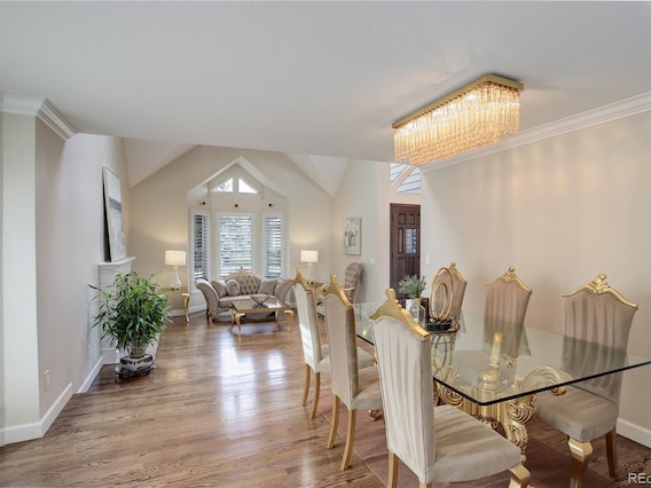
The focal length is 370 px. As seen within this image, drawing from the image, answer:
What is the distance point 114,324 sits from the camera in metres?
3.97

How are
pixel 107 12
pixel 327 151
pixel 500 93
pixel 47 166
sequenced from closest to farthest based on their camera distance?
pixel 107 12
pixel 500 93
pixel 47 166
pixel 327 151

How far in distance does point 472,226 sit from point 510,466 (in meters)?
2.70

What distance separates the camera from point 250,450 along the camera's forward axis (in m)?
2.54

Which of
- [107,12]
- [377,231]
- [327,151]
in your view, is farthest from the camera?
[377,231]

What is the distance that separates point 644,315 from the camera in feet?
8.28

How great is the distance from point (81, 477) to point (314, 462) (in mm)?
1401

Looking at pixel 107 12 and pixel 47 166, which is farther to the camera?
pixel 47 166

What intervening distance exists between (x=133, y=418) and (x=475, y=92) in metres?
3.47

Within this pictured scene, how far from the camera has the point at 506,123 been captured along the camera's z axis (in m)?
2.32

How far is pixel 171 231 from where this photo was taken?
7.16 metres

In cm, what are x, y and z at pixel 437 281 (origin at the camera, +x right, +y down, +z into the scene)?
(115, 38, 377)

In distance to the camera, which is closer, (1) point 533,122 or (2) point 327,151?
(1) point 533,122

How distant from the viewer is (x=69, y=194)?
334cm

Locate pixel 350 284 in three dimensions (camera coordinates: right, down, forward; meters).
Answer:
(0.48, 0.79, 7.15)

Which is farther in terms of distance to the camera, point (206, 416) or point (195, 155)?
point (195, 155)

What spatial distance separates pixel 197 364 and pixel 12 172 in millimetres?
2670

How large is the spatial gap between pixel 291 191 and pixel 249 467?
6.28m

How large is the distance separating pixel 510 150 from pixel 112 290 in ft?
15.0

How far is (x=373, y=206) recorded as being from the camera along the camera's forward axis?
22.2 feet

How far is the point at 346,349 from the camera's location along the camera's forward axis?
2263 mm

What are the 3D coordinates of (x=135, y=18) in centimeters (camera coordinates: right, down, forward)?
(-82, -97, 162)

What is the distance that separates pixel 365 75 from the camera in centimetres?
218
